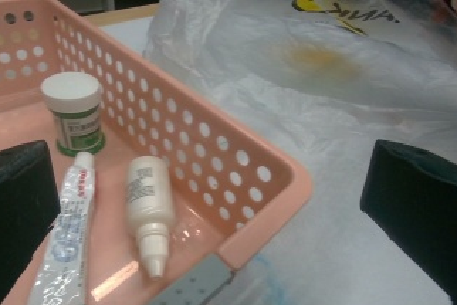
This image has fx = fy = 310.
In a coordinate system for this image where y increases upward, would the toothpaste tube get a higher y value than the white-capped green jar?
no
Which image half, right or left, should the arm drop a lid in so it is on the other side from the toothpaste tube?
right
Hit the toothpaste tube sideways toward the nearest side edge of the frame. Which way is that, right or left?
left
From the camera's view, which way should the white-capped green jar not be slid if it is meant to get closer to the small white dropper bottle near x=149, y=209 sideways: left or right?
left
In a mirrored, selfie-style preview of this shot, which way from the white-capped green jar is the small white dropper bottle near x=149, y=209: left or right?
left
